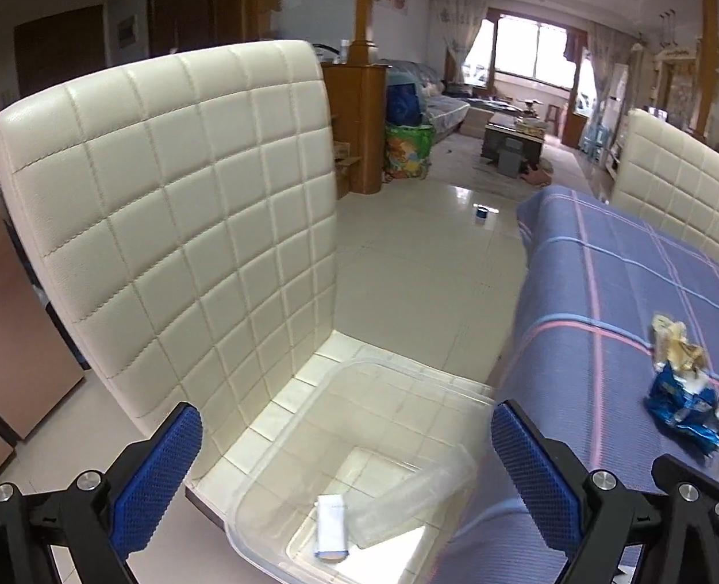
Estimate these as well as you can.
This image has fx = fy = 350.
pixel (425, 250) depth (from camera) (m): 1.79
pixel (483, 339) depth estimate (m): 1.33
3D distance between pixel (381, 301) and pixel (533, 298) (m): 1.14
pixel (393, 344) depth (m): 1.29
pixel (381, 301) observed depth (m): 1.47
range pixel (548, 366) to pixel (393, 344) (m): 1.07
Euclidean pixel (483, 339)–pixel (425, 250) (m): 0.63
